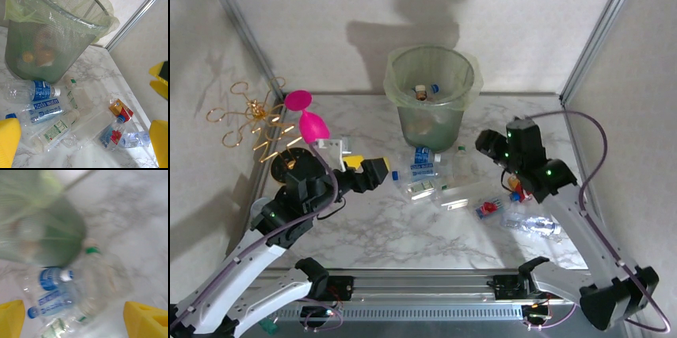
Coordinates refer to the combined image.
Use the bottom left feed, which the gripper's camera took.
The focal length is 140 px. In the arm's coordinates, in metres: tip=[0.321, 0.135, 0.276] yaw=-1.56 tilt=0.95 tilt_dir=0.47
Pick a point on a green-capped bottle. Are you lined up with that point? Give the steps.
Green-capped bottle: at (92, 275)
Where the gripper would land if it went straight down: (138, 310)
Gap right in the picture ~ -0.094 m
Gap up in the picture ~ 0.086 m
Picture right, in the arm's axes = (cos(yaw), sin(yaw)) = (cos(-1.56), sin(-1.56)) = (0.011, -1.000)
Picture up, in the arm's axes = (-sin(yaw), cos(yaw)) = (1.000, 0.011)
Move = gap right * picture right + gap up * picture up = -0.094 * (0.011, -1.000) + 0.086 * (1.000, 0.011) = (0.085, 0.095) m
Goal = tip + move = (0.321, 0.135) + (0.085, 0.095) = (0.406, 0.230) m
Length of the move = sqrt(0.085**2 + 0.095**2) = 0.127 m
Lined up (within 0.02 m)? 0.127 >= 0.02, so no
